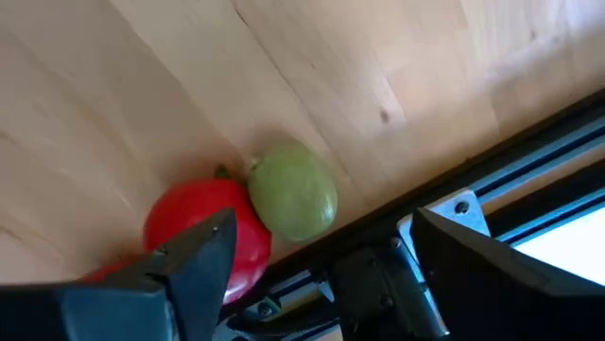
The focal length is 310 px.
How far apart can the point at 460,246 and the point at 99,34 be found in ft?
0.571

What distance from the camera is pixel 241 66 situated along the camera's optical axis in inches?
6.14

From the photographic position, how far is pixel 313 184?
0.498 feet

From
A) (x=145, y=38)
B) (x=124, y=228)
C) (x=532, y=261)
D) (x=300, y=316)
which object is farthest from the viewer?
(x=300, y=316)

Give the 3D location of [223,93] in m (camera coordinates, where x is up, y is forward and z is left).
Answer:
(0.040, 0.162, 0.041)

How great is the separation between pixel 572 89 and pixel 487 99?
0.161ft

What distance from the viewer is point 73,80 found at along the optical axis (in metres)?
0.154

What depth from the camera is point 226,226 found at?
0.085m

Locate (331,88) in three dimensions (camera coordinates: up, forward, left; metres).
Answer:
(0.043, 0.164, -0.016)

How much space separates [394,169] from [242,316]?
14.1 centimetres

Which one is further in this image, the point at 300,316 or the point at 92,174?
the point at 300,316

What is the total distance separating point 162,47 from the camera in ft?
0.490

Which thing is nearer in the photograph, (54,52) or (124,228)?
(54,52)

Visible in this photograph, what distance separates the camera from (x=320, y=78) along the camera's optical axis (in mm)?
161

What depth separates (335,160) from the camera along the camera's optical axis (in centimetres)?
18.4

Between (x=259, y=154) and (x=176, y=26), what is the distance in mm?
77

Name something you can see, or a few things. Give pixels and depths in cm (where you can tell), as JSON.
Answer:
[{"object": "lime", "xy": [294, 192], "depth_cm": 15.0}, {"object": "red tomato", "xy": [248, 244]}]

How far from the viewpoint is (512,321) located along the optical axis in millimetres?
61
